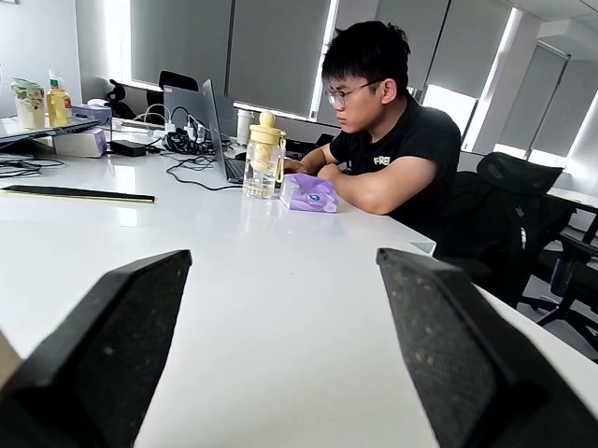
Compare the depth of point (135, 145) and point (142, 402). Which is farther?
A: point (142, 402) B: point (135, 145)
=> B
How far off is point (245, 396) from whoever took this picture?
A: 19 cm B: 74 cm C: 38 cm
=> A
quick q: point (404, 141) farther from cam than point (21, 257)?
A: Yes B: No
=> A
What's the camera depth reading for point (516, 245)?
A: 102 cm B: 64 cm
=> A
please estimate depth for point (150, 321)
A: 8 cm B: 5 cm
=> A
